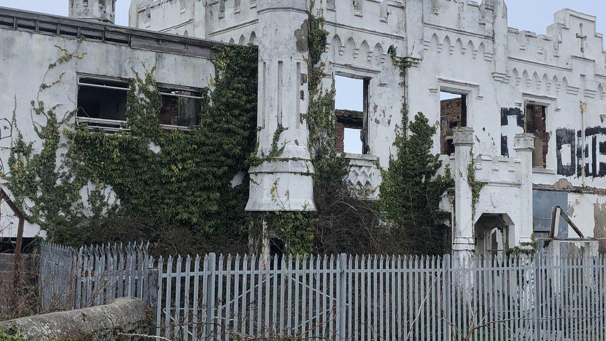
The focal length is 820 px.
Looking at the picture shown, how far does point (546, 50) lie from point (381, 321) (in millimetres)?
14244

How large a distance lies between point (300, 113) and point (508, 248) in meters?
6.73

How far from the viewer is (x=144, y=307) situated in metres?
7.83

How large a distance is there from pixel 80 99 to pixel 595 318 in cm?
1332

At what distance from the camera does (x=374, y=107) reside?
2057cm

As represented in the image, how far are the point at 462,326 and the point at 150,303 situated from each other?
5.97 metres

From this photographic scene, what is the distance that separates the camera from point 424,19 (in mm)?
21443

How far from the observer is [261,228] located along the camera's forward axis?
17756 mm

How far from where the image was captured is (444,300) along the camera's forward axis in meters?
12.7

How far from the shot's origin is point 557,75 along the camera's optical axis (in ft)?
79.1

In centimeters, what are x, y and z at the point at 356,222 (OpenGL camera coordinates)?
(124, -122, -1913)

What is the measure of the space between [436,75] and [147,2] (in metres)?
9.36

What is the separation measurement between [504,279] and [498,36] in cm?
1065

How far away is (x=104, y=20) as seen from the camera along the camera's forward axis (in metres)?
24.7

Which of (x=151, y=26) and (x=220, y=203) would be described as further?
(x=151, y=26)

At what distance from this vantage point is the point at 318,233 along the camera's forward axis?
18.2 m

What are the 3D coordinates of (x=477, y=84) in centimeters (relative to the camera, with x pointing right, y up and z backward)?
(478, 237, -2228)

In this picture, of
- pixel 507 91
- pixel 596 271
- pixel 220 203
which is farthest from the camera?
pixel 507 91

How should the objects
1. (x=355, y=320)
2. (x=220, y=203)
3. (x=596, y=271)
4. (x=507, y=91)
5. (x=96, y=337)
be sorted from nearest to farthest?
(x=96, y=337), (x=355, y=320), (x=596, y=271), (x=220, y=203), (x=507, y=91)

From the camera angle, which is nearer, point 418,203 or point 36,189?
point 36,189

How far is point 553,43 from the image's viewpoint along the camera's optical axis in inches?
951

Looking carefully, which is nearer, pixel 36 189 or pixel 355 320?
pixel 355 320

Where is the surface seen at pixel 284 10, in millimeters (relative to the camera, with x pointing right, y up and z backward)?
(-391, 3513, -18093)
